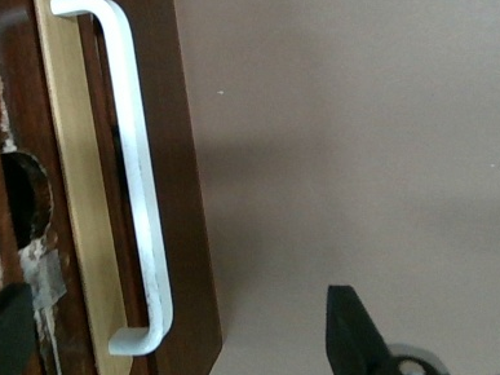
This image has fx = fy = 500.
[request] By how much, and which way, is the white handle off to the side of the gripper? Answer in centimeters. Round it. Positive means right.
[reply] -3
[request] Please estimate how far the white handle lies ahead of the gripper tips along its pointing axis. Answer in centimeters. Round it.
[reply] 7
